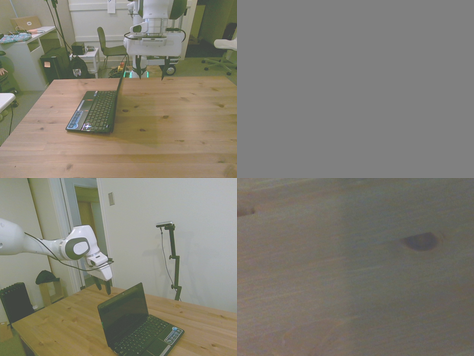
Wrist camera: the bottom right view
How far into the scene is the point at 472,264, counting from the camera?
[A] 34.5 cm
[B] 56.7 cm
A
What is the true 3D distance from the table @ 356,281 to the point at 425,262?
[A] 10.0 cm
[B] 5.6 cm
B
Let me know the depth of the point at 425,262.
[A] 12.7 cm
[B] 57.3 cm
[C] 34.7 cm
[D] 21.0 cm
C
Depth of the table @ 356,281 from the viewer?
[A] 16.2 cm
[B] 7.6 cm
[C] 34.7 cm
C
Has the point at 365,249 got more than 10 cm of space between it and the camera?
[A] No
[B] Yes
B
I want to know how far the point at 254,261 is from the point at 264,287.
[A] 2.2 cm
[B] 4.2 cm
A
